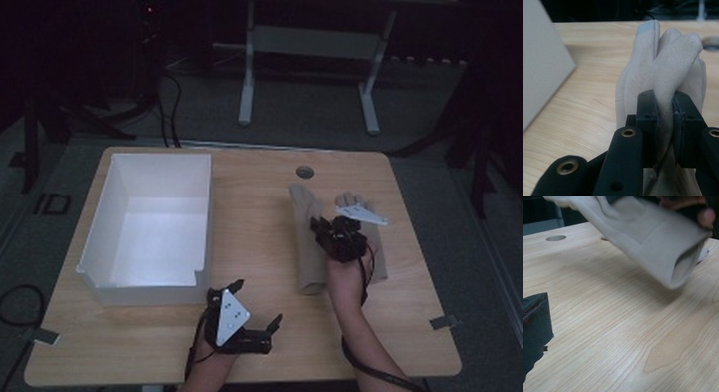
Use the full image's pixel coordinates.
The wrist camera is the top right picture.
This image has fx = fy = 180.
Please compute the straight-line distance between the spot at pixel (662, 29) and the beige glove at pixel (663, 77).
31.7 cm
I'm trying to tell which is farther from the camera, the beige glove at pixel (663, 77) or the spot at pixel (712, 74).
the spot at pixel (712, 74)
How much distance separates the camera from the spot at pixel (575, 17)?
138.0 cm
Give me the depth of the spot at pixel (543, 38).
28.5 cm
